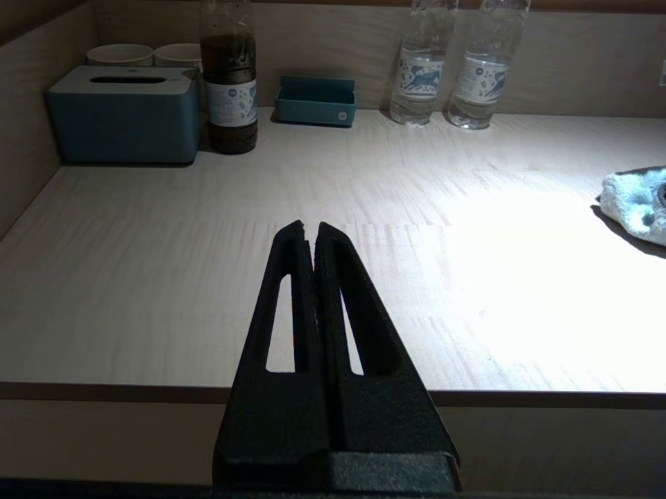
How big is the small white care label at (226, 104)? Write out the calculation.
Actual size ≈ 5.8 cm
Edge pixels: (208, 105), (255, 103)
Apparent size = √((255 − 208)² + (105 − 103)²) = 47 px
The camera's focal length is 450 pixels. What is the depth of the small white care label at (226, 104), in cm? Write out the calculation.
Distance from the camera = focal length × actual size / apparent size = 450 × 5.8 / 47 = 55.5 cm
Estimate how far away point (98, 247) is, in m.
0.429
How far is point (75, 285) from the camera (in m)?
0.386
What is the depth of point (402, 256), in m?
0.425
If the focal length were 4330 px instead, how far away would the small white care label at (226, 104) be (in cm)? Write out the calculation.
Distance from the camera = focal length × actual size / apparent size = 4330 × 5.8 / 47 = 534.3 cm
